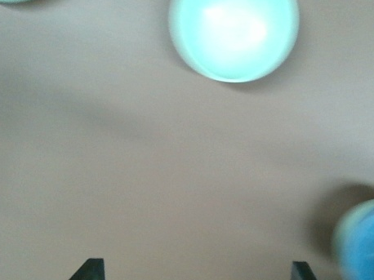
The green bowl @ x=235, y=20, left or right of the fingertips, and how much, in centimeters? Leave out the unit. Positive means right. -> +3.2
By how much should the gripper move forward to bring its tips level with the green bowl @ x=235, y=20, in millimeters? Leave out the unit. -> 257
